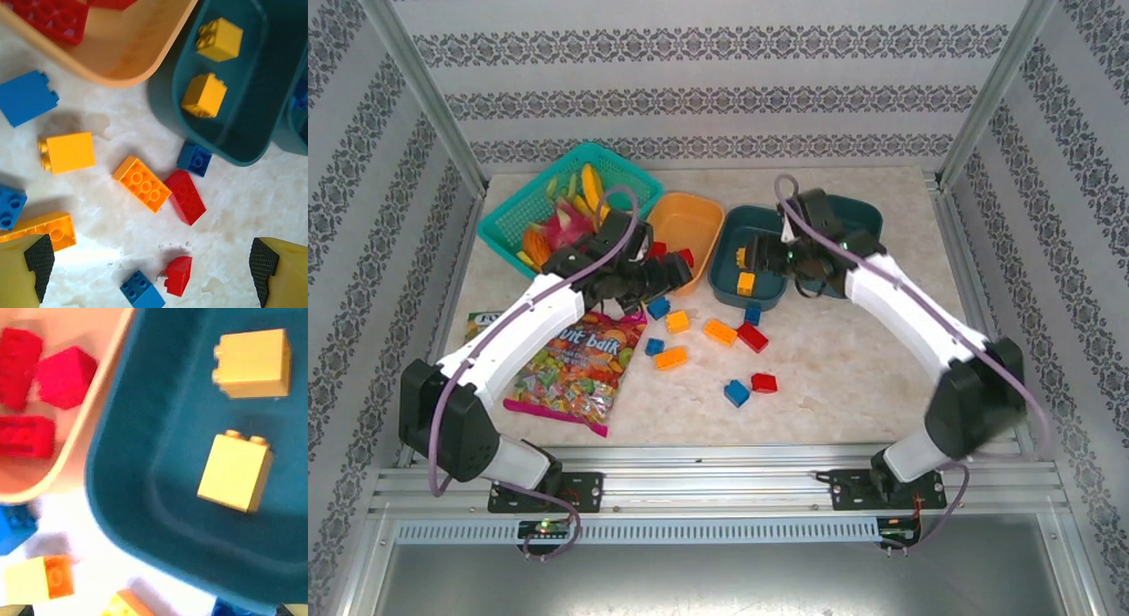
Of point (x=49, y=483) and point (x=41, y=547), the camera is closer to point (x=49, y=483).
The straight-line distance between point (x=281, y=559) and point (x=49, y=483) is 152 mm.
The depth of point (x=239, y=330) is 292 mm.
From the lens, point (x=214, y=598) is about 274 mm away.
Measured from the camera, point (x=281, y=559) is 257 mm away.
